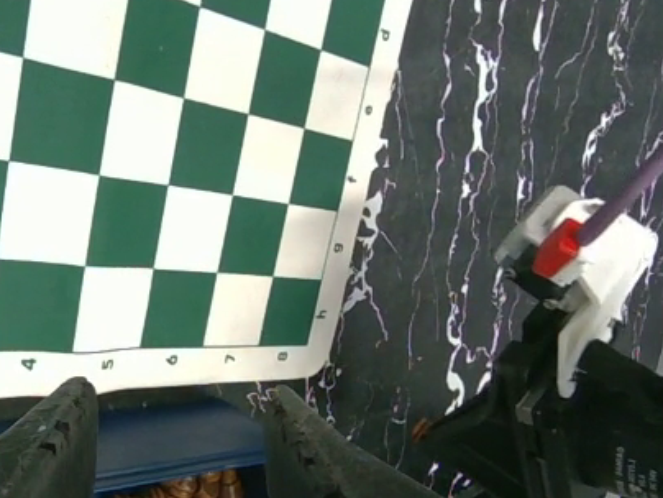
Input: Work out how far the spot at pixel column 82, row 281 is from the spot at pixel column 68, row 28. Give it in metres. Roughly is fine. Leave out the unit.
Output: 0.10
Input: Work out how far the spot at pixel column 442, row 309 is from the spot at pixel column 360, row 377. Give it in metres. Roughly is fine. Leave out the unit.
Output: 0.08
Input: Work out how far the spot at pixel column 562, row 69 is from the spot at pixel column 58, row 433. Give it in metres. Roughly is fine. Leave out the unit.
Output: 0.49
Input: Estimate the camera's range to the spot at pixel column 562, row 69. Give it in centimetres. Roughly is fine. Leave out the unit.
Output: 52
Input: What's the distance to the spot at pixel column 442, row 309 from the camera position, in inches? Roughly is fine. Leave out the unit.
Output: 19
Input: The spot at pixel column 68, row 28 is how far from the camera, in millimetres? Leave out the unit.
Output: 254
